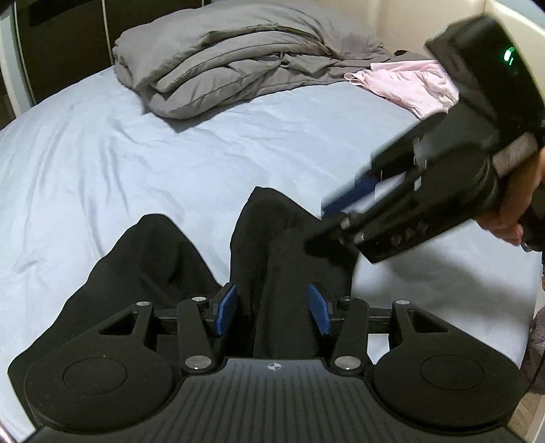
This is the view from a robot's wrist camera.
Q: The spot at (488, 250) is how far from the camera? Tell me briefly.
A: Close to 27.7 centimeters.
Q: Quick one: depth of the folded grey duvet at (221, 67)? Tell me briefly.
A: 45.6 centimeters, roughly.
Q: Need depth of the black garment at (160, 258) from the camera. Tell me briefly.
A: I'd estimate 20.5 centimeters.
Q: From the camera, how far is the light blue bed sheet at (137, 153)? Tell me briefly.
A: Looks like 37.4 centimeters.
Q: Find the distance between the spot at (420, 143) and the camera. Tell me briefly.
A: I'd say 14.1 centimeters.
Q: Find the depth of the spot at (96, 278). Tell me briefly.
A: Approximately 19.6 centimeters.
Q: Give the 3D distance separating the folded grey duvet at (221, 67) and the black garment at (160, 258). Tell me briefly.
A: It's about 44.5 centimeters.
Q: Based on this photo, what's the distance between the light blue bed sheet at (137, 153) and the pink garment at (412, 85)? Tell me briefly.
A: Estimated: 72.9 centimeters.
